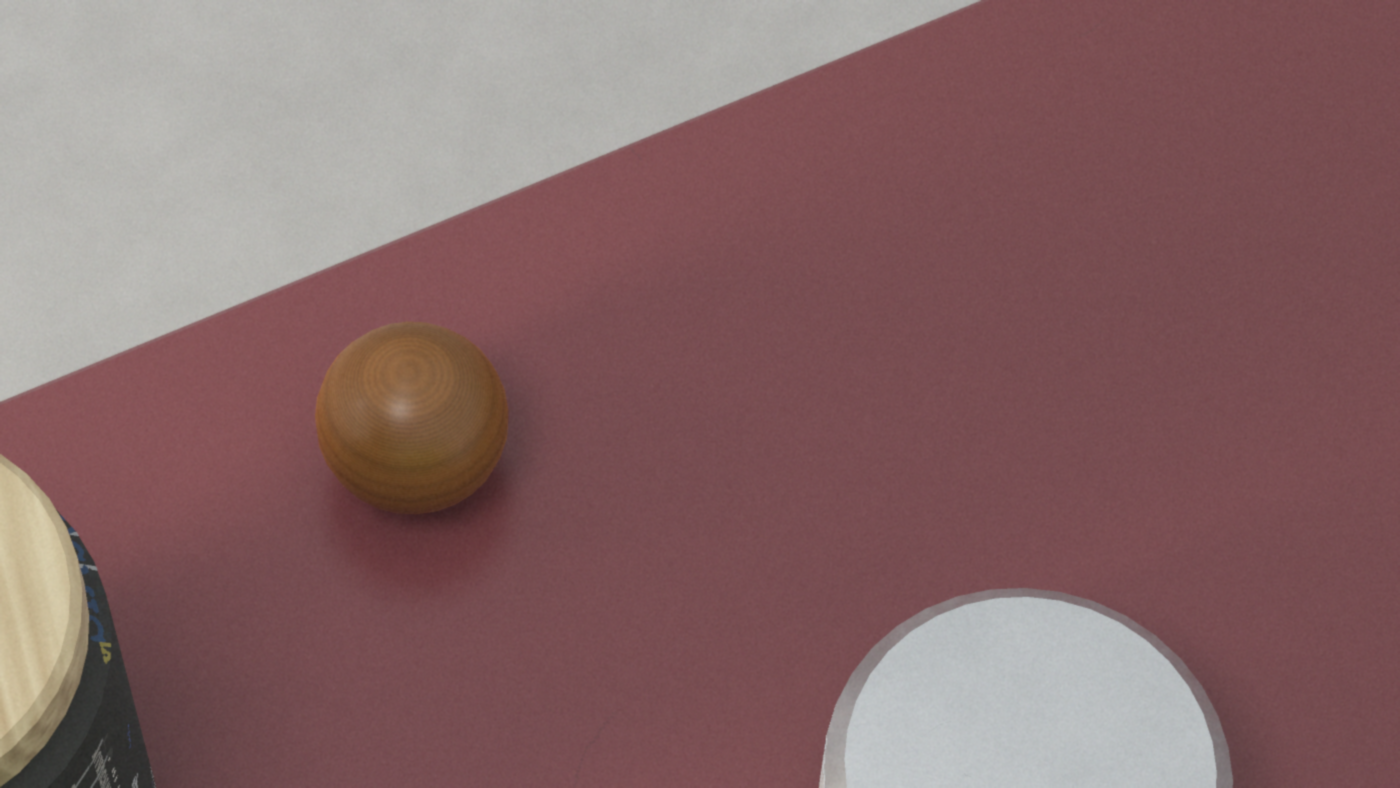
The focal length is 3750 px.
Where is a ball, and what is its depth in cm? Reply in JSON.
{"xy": [411, 418], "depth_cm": 80.3}
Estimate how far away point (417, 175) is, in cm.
170.3
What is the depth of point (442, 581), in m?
0.830
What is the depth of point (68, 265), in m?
1.676
